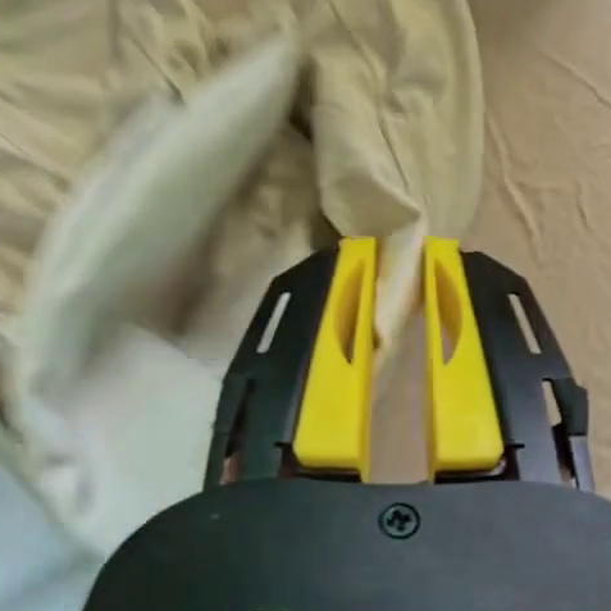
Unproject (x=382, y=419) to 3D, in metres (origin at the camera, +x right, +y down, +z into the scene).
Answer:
(0.060, 0.096, 0.289)

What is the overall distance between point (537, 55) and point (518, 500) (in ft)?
1.205

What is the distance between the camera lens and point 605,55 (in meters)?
0.214

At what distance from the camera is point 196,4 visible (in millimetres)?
284

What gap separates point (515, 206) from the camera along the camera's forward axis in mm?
252

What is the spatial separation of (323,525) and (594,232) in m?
0.328

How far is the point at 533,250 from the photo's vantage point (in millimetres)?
253

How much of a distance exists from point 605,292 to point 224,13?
0.454m

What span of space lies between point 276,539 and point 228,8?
0.400 metres

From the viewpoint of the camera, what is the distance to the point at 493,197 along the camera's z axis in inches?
10.04

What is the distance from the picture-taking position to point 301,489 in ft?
0.179

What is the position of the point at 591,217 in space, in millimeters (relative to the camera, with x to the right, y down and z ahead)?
(248, -71, 240)

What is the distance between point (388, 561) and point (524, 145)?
316mm

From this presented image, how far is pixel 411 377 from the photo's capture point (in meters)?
0.288

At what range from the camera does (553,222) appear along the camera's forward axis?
24.7 centimetres

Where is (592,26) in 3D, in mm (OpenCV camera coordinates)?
(284, -286, 212)

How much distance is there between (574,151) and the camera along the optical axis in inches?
9.29
